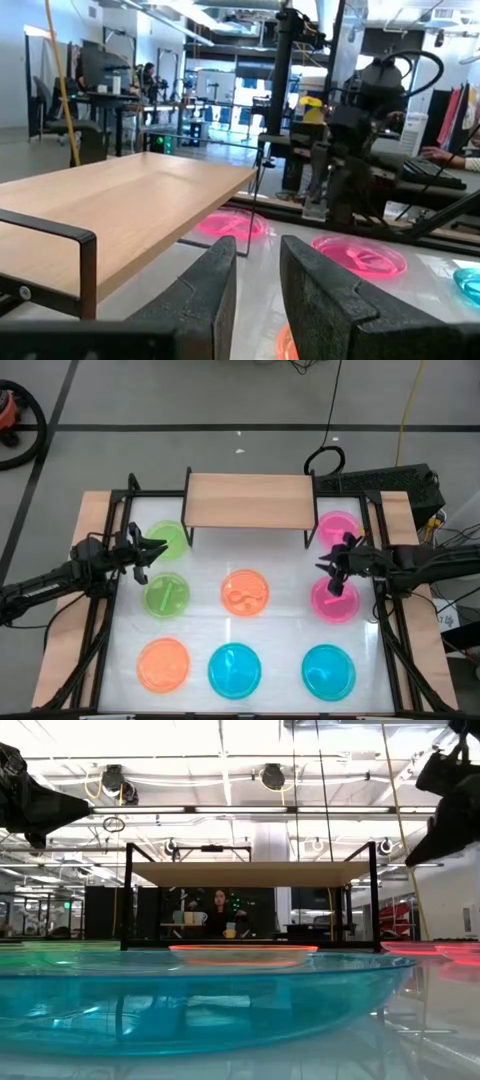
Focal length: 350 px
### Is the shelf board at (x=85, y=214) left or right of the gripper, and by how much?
left: 128 millimeters

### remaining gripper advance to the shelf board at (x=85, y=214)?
167 millimeters

